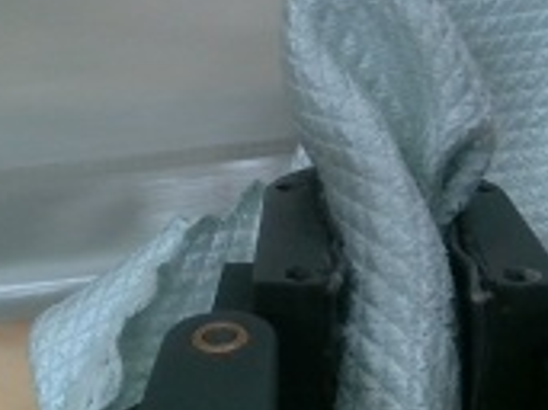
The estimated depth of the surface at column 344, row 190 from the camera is 90 mm.
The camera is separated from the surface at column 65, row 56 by 146 mm.
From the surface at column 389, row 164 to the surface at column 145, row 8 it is 85 mm.
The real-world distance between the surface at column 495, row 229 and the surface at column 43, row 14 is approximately 111 mm.
